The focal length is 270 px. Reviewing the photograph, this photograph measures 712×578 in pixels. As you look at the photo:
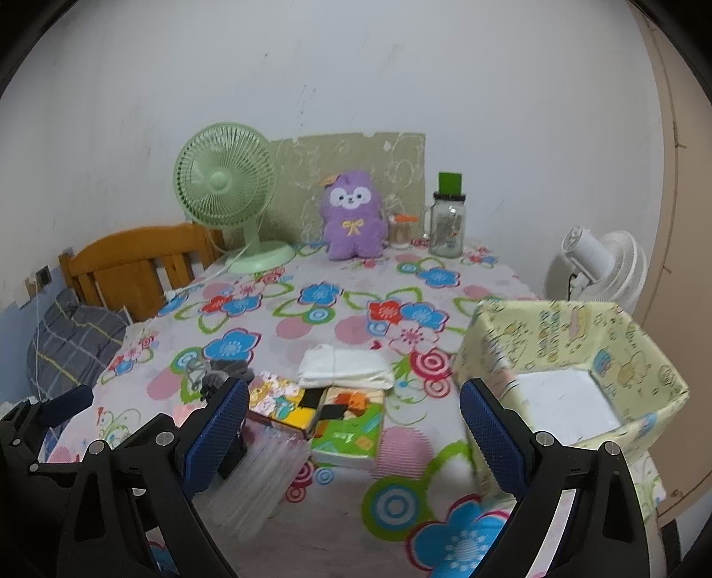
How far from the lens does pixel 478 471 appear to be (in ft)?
0.566

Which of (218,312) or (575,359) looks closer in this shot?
(575,359)

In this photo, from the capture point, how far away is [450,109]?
1.708ft

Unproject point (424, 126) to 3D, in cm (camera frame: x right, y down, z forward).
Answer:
(17.2, -43.7, 55.2)

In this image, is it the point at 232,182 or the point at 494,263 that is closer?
the point at 232,182

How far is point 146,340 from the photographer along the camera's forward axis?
0.349 m

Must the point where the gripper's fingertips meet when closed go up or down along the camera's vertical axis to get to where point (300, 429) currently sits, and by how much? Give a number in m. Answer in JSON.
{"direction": "down", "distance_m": 0.069}

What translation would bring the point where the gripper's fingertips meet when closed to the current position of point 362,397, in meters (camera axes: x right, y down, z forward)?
(0.006, 0.046, 0.104)

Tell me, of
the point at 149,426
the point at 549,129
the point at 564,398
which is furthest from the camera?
the point at 549,129

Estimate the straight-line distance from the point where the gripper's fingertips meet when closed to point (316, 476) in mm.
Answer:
125

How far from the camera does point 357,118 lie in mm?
552

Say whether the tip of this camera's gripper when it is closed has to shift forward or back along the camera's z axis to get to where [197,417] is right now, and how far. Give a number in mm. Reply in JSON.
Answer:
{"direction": "back", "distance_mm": 53}

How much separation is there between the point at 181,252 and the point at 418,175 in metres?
0.702

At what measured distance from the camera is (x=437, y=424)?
23.0 centimetres

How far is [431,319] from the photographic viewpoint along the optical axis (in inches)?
14.87

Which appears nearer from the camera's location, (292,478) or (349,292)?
(292,478)

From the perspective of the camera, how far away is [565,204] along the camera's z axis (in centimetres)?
60.4

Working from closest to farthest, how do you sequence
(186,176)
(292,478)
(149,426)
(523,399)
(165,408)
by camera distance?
(149,426), (523,399), (292,478), (165,408), (186,176)

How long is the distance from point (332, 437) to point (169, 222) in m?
0.808

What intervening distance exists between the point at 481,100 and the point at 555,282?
0.616 metres

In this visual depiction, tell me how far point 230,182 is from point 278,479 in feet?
1.523

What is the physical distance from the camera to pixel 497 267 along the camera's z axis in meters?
0.525

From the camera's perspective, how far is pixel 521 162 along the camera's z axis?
56.7 cm

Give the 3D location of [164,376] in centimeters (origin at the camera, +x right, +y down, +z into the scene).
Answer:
(-25.1, 9.5, 29.1)

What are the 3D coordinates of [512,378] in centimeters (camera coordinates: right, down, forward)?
(9.7, 4.5, 14.4)

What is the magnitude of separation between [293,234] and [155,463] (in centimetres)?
70.4

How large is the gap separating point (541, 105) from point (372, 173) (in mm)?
544
